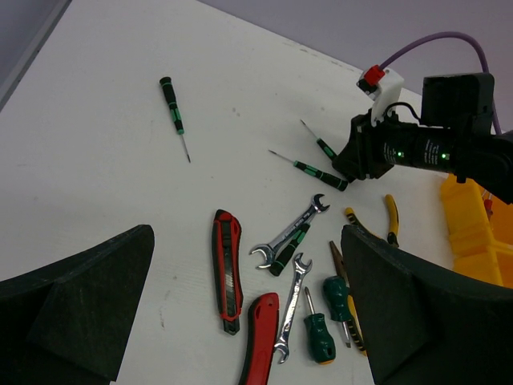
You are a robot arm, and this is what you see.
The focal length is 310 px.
If the gripper slid straight sideways into the long green-handled screwdriver at 330,180, which side of the long green-handled screwdriver at 330,180, as the camera sees it, would take the hit, right or left? Answer: Left.
Taking the top-left corner as the origin, which would have the minimum y pixel coordinate, the long green-handled screwdriver at 330,180 or the wrench at 301,269? Answer: The long green-handled screwdriver.
